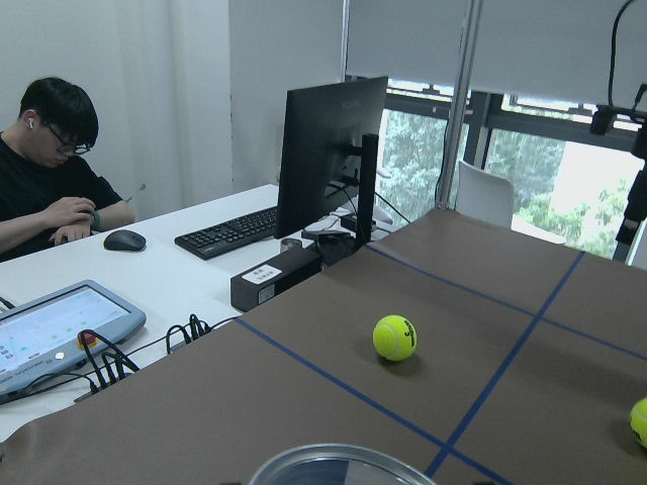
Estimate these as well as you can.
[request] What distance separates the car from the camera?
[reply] The camera can't see the car from here.
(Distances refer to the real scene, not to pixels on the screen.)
[request] Between the spot at (x=319, y=122) and the spot at (x=228, y=316), what's the distance?
[reply] The 3D distance between the spot at (x=319, y=122) and the spot at (x=228, y=316) comes to 18.1in.
[request] I'd like the distance from the camera to the tablet.
[reply] Seen from the camera, the tablet lies at a depth of 32.9in.
[request] Where in the image do you see the person, and how far from the camera (in inches)?
[reply] (x=51, y=192), 53.9in
[request] What is the depth value of the spot at (x=292, y=366)?
[reply] The distance between the lens and the spot at (x=292, y=366) is 26.8in.
[request] For the black screen @ (x=329, y=152) and the spot at (x=229, y=369), how much farther from the camera is the first?
[reply] From the viewpoint, the black screen @ (x=329, y=152) is farther than the spot at (x=229, y=369) by approximately 16.7in.
